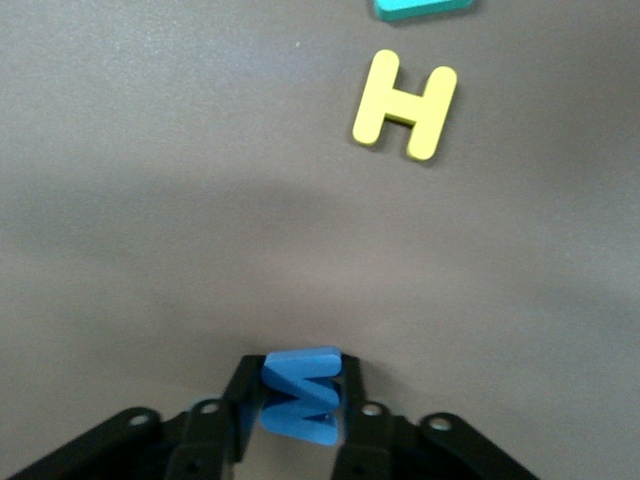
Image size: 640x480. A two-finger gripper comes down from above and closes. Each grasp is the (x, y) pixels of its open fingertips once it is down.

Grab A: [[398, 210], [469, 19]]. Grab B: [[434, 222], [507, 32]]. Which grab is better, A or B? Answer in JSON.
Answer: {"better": "A", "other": "misses"}

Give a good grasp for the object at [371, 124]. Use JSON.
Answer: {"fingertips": [[331, 87], [472, 129]]}

